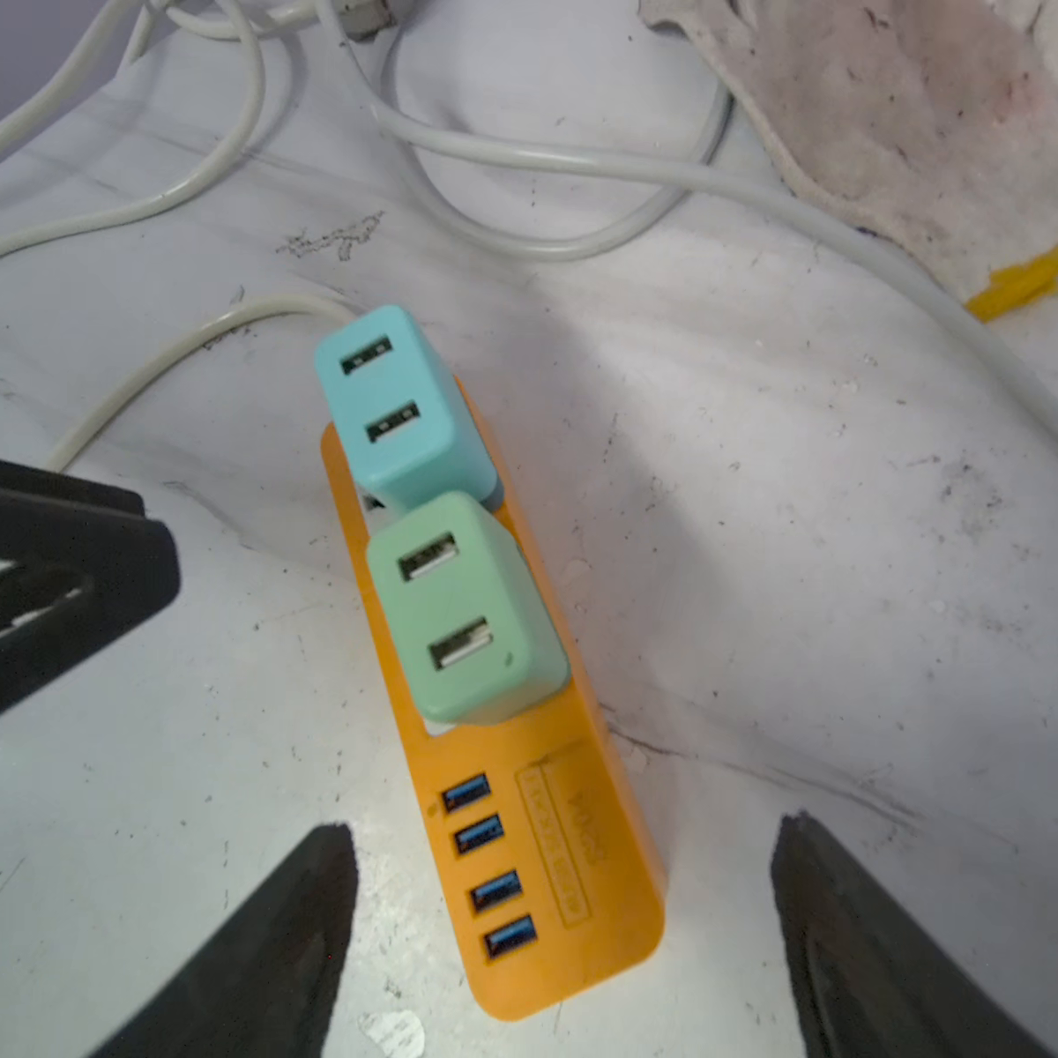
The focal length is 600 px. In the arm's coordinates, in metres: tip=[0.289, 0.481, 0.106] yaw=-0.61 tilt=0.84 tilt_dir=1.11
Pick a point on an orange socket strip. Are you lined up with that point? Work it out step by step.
Orange socket strip: at (577, 850)
Where the gripper would land if it went straight down: (586, 816)
Offset right in the picture ≈ -0.002 m
Offset up in the picture ≈ -0.008 m
Picture right, in the arm's axes = (cos(yaw), sin(yaw)) = (cos(-0.61), sin(-0.61)) = (0.820, -0.573)
Picture up, in the arm's axes = (-sin(yaw), cos(yaw)) = (0.573, 0.820)
Move = offset right · picture right + offset up · picture up = -0.002 · (0.820, -0.573) + (-0.008) · (0.573, 0.820) = (-0.006, -0.005) m
Goal = tip + move = (0.289, 0.481) + (-0.006, -0.005) = (0.283, 0.476) m
Distance to move = √((-0.006)² + (-0.005)²) = 0.008 m
Lined up (within 0.02 m)? 0.008 < 0.02, so yes
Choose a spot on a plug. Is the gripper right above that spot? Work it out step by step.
Plug: at (412, 443)
Where the gripper would land if it went straight down: (586, 816)
Offset right in the picture ≈ -0.030 m
Offset up in the picture ≈ 0.073 m
Picture right, in the arm's axes = (cos(yaw), sin(yaw)) = (cos(-0.61), sin(-0.61)) = (0.820, -0.573)
Picture up, in the arm's axes = (-sin(yaw), cos(yaw)) = (0.573, 0.820)
Move = offset right · picture right + offset up · picture up = -0.030 · (0.820, -0.573) + 0.073 · (0.573, 0.820) = (0.017, 0.077) m
Goal = tip + move = (0.289, 0.481) + (0.017, 0.077) = (0.306, 0.558) m
Distance to move = √(0.017² + 0.077²) = 0.079 m
Lined up (within 0.02 m)? 0.079 ≥ 0.02, so no
